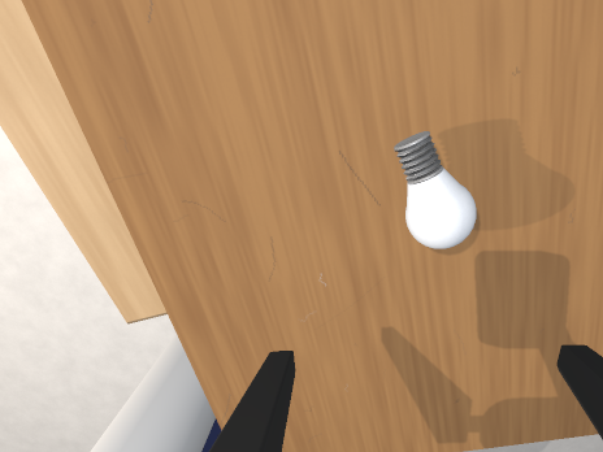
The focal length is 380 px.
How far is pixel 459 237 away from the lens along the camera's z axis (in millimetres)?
130

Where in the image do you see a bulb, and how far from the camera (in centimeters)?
[433, 196], 12.9 centimeters

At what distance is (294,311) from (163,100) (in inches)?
3.92

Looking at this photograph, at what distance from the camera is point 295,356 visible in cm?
18.6

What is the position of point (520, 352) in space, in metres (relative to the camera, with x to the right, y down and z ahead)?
(0.109, 0.062, 0.169)

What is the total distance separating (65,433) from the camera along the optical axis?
4.952 ft

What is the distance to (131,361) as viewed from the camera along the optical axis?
135.1cm

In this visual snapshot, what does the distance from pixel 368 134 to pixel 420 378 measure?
123 millimetres

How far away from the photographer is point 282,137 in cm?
15.2

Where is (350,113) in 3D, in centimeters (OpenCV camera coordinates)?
(1.9, -4.2, 14.6)

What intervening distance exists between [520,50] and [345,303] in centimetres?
12.1

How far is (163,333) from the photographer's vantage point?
1294 millimetres

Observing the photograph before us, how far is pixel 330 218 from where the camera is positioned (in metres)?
0.160

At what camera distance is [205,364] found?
19.5cm
